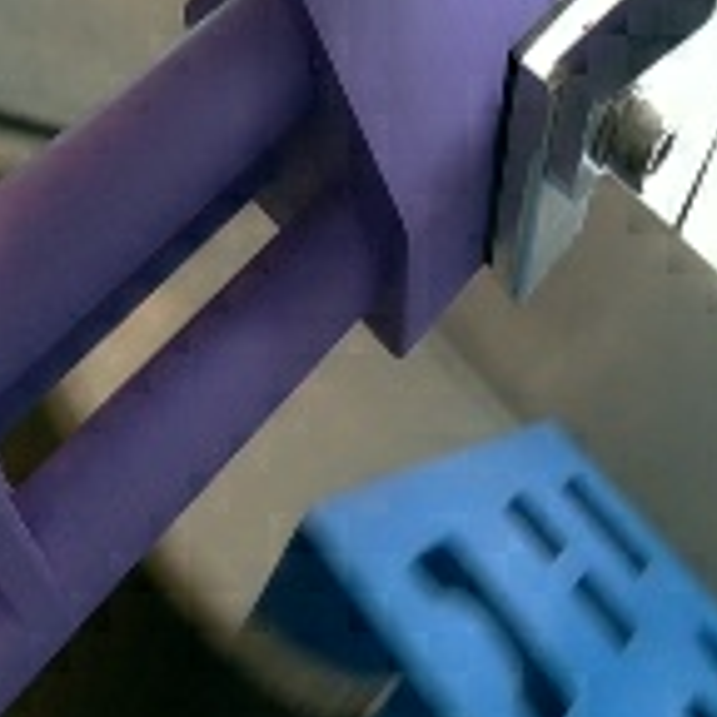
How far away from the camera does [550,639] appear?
0.243 meters

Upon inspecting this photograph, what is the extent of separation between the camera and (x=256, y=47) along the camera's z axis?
0.097 m

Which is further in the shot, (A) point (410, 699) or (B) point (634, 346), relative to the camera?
(B) point (634, 346)

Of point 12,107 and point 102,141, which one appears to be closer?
point 102,141

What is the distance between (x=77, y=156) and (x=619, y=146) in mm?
73

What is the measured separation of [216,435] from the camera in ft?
0.339

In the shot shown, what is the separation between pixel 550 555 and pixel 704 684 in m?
0.066

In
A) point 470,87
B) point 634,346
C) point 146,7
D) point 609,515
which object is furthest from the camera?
point 634,346

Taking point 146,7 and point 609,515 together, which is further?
point 146,7

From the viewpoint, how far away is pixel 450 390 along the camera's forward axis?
50.8 cm

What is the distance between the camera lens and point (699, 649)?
316 millimetres

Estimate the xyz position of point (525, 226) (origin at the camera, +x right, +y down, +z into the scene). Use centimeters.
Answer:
(2.6, -1.5, 11.8)

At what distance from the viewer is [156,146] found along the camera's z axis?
9.2cm

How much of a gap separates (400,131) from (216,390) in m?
0.036

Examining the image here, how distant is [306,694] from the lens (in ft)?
0.442

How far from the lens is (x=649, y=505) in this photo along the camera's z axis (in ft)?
1.664

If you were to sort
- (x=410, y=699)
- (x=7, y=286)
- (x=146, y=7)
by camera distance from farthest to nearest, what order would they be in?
(x=146, y=7)
(x=410, y=699)
(x=7, y=286)

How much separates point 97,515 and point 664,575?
12.19 inches

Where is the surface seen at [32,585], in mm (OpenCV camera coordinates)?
(-38, 20, 92)

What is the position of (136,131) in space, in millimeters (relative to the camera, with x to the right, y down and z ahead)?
(-26, -20, 92)

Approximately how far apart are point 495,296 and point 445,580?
0.325 metres

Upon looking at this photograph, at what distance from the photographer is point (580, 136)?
107mm

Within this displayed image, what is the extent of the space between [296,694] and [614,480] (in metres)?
0.422
